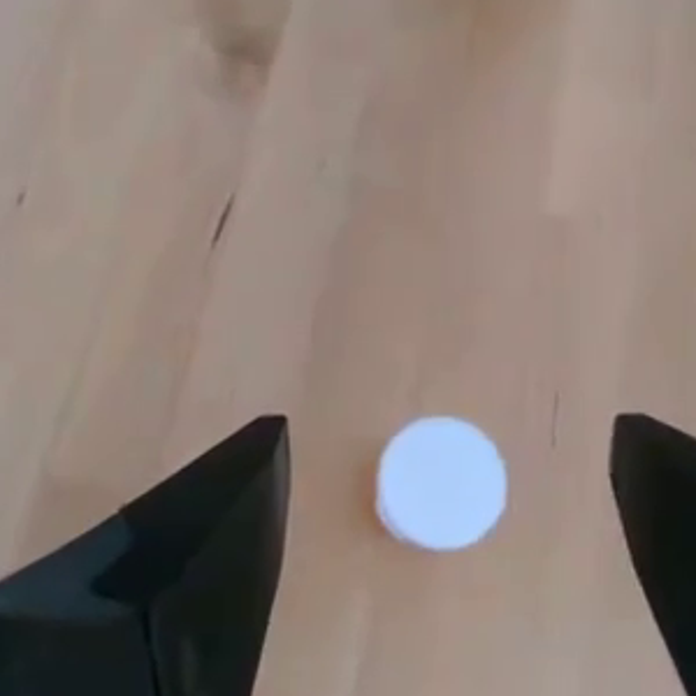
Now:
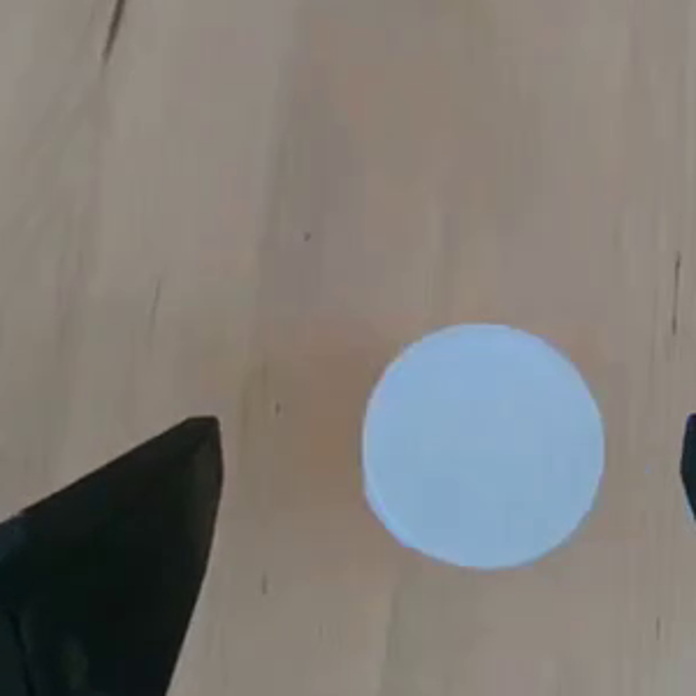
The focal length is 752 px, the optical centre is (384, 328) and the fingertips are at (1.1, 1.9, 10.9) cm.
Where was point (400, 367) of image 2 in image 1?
[393, 445]
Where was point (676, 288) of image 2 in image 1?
[555, 415]
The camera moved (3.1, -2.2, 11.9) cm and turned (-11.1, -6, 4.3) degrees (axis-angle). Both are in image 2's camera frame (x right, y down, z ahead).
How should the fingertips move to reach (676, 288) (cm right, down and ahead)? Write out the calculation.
Same point in image 1: (555, 415)
Lens distortion: small
Without the rotation = (555, 415) rotated by (11.1, 6, -4.3) degrees = (641, 253)
Shift in x = 641 - 676 = -35 px
Pixels from centre = 641 - 384 = 257 px
Depth = (focal length × move right - pixels from centre × move ahead) / shift = (752 × 3.1 - 257 × 11.9) / (-35) = (2331.2 - 3058.3) / (-35) = -727.1 / (-35) = 20.8 cm
Right of the camera = (x - centre x) × depth / focal length = (676 - 384) × 20.8 / 752 = 8.1 cm
Down from the camera = (y - centre y) × depth / focal length = (288 - 328) × 20.8 / 752 = -1.1 cm
Offset = (right, down, depth) - fingertips = (8.1, -1.1, 20.8) - (1.1, 1.9, 10.9) = (7.0, -3.0, 9.9) cm
Between the fingers? no
